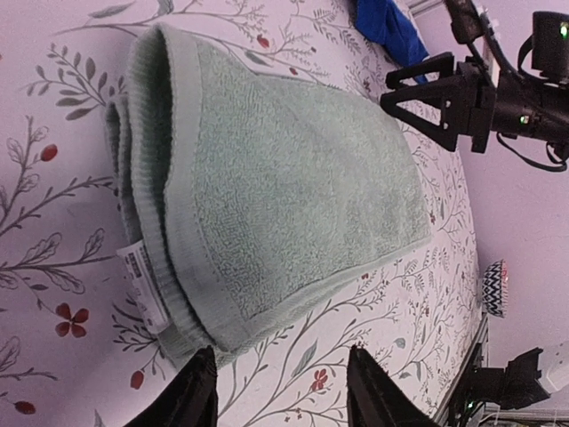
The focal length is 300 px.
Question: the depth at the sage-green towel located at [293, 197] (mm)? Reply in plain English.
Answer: The sage-green towel located at [293, 197] lies at roughly 149mm from the camera.

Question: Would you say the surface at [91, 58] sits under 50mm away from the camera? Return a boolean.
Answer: False

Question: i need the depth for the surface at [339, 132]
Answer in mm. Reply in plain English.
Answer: The surface at [339, 132] is at a depth of 198mm.

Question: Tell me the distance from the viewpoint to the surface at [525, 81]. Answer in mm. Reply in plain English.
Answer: The distance from the camera to the surface at [525, 81] is 195mm.

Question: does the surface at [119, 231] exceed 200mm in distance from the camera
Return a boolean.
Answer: False

